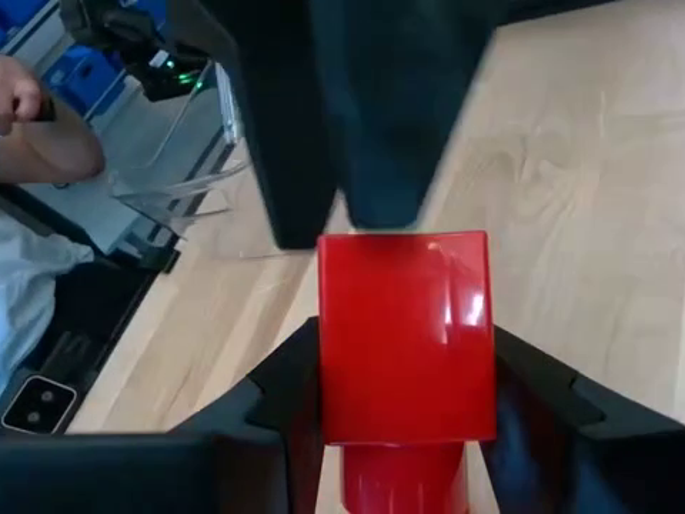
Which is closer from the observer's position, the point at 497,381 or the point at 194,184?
the point at 497,381

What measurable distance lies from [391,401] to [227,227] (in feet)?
1.246

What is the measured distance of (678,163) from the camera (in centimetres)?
25.4

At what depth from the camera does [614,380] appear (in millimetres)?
212

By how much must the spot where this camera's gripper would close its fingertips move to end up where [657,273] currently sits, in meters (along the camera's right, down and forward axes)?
(0.146, -0.011, 0.119)

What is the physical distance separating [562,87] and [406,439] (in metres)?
0.325

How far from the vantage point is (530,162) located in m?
0.306

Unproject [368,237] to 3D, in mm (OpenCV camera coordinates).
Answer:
(5, -4, 86)

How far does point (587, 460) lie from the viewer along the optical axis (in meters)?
0.060

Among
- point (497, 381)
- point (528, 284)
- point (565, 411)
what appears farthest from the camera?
point (528, 284)

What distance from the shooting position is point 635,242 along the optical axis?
242 millimetres

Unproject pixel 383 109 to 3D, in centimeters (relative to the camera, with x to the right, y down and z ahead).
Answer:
(0.6, -2.3, 7.1)

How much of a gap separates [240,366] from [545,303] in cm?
21.2

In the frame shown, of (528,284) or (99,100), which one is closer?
(528,284)

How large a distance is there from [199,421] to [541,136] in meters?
0.314

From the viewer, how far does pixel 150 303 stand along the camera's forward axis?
0.439 meters

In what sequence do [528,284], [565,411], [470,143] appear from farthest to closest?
1. [470,143]
2. [528,284]
3. [565,411]

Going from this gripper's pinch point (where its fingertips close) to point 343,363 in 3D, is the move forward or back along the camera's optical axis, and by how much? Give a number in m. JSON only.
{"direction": "back", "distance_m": 0.025}

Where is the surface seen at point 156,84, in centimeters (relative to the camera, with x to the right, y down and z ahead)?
(-28.3, -26.1, 70.3)

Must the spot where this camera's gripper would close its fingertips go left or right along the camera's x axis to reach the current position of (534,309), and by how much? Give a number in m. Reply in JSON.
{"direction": "right", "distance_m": 0.093}

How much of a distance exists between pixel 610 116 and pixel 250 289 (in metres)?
0.287

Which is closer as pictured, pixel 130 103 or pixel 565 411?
pixel 565 411

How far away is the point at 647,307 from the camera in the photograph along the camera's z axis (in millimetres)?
221

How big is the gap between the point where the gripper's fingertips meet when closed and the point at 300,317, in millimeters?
229

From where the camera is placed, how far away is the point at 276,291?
0.360 meters

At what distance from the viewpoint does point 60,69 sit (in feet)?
10.503

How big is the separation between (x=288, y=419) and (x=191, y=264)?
0.397m
